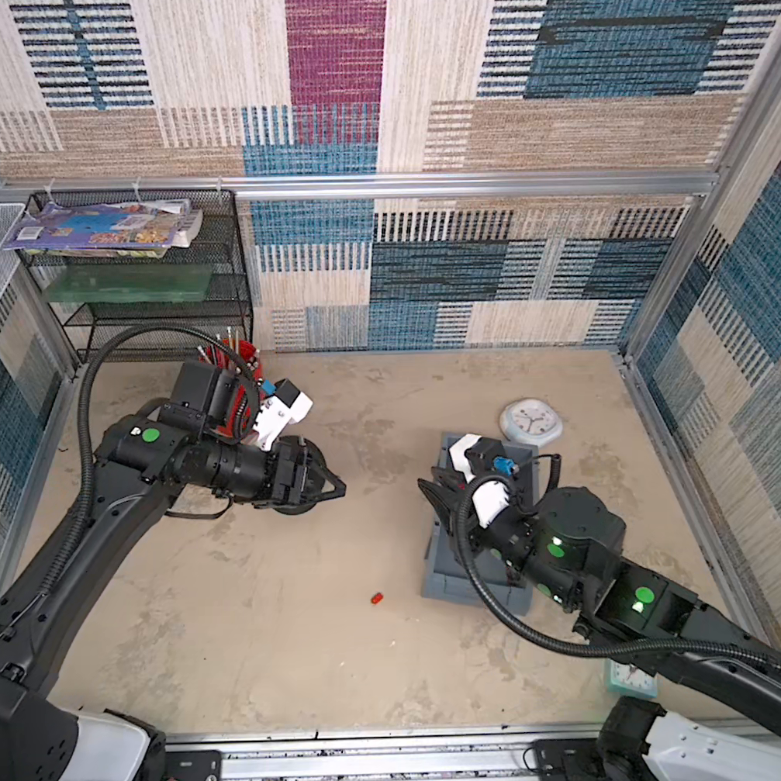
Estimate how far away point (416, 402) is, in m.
1.155
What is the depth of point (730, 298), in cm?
96.5
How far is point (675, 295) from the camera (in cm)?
112.5
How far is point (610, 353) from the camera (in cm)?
124.8
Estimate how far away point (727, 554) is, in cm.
99.7
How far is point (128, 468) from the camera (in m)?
0.509
